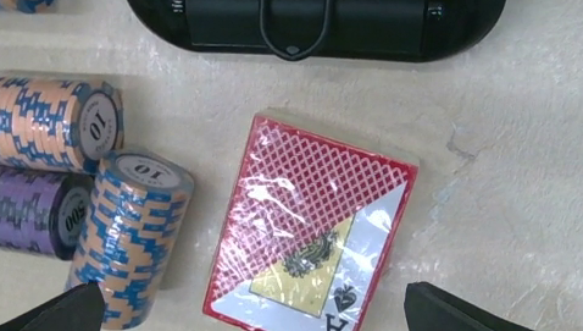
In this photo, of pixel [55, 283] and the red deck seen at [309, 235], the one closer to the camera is the red deck seen at [309, 235].
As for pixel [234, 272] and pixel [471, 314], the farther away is pixel [234, 272].
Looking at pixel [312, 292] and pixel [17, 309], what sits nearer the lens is pixel [312, 292].
